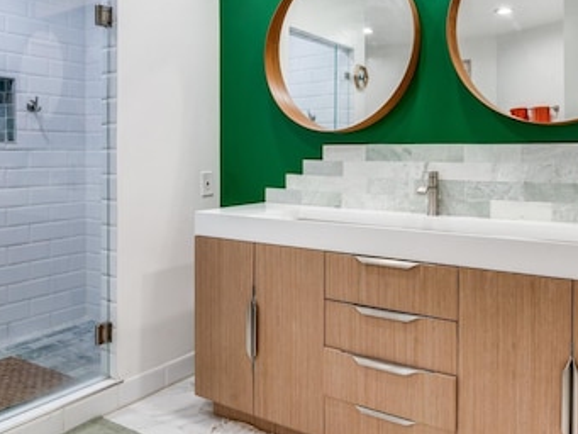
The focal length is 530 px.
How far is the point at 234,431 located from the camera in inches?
91.0

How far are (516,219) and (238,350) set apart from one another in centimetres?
123

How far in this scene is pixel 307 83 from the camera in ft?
8.40

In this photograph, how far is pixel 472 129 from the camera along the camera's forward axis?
2.09m

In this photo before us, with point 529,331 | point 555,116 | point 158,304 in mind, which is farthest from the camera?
point 158,304

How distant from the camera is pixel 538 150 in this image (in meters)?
1.93

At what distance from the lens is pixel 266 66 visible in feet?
8.62

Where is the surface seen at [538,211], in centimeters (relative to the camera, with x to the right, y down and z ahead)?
(96, -2, 195)

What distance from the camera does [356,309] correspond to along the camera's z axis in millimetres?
1882

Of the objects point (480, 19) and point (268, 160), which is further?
point (268, 160)

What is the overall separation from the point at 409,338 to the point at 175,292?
1.43 m

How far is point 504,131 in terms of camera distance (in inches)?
79.1

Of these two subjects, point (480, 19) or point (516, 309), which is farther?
point (480, 19)

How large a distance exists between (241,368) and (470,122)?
1.37 metres

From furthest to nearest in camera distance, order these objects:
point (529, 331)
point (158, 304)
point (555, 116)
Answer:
point (158, 304) > point (555, 116) > point (529, 331)

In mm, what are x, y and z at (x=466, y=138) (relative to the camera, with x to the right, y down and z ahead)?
(742, -328, 2112)

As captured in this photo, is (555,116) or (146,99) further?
(146,99)

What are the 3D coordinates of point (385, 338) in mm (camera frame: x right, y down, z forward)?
(334, 406, 1821)

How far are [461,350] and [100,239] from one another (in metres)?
1.69

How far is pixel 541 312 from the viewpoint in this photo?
4.89ft

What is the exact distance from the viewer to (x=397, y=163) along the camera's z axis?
231 cm

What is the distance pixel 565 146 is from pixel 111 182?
194 centimetres

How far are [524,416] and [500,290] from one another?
362mm
